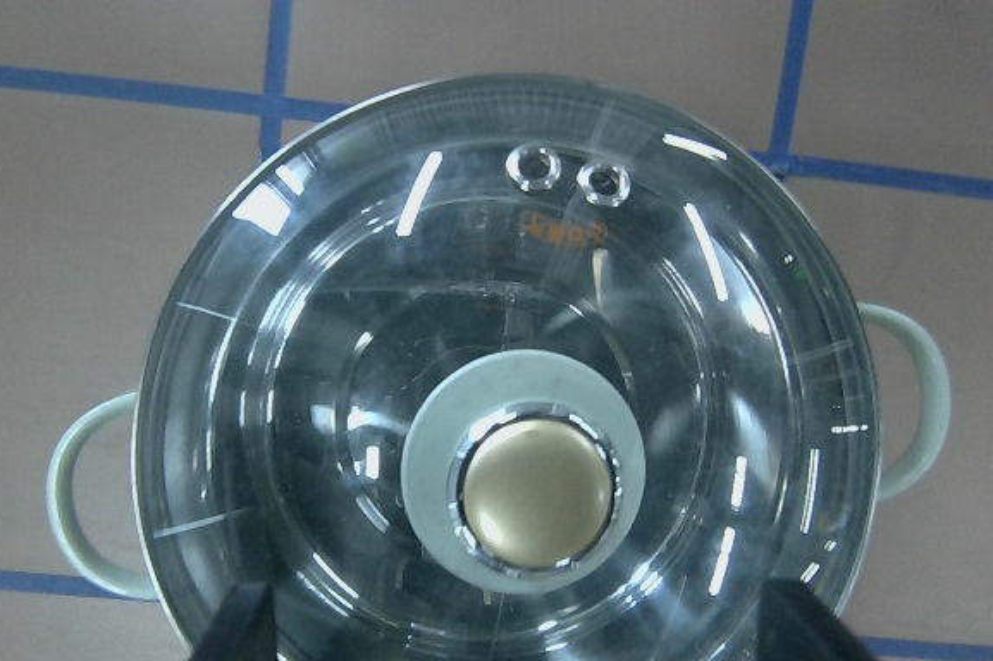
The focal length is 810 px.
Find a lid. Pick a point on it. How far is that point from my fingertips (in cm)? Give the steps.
Where the fingertips would meet: at (514, 605), depth ≈ 15.9 cm
Lid: at (508, 383), depth ≈ 21.8 cm
Ahead = object depth − fingertip depth = 21.8 − 15.9 = 5.9 cm
Right of the fingertips ≈ 0.3 cm
Down from the fingertips ≈ -4.6 cm
Total distance = √(ahead² + right² + down²) = √(5.9² + 0.3² + (-4.6)²) = 7.5 cm
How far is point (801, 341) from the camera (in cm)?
26.0
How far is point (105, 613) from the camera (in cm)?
39.9
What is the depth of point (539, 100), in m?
0.248
